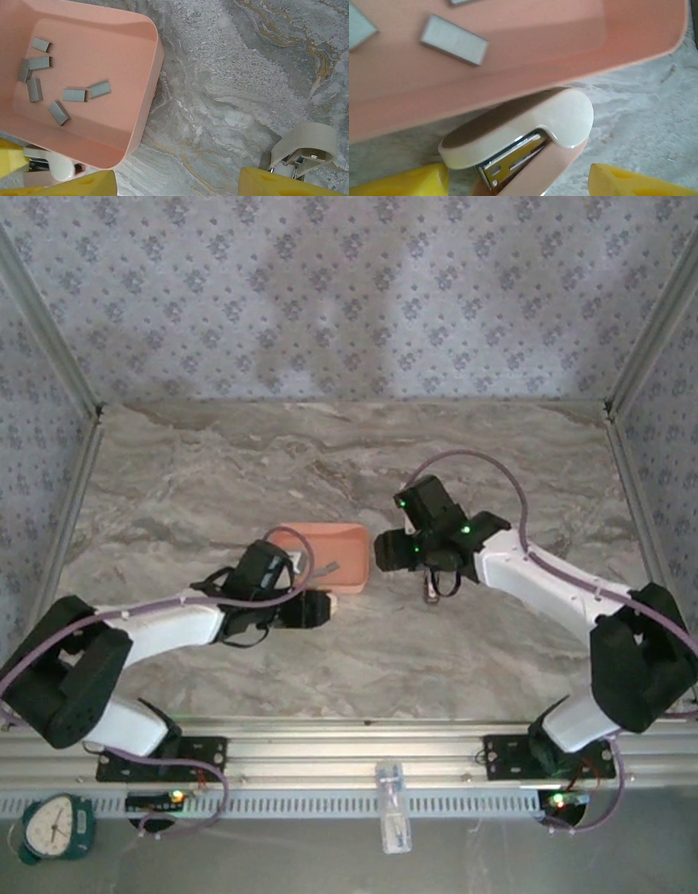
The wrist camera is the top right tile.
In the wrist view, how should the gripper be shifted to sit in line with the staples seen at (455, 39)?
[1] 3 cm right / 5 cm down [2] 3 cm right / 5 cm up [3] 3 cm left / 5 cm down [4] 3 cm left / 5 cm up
[4] 3 cm left / 5 cm up

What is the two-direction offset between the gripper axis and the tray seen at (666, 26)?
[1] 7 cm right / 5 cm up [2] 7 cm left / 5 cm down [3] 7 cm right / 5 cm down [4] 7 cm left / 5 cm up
[1] 7 cm right / 5 cm up

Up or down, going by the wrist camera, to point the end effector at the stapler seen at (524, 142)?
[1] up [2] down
[1] up

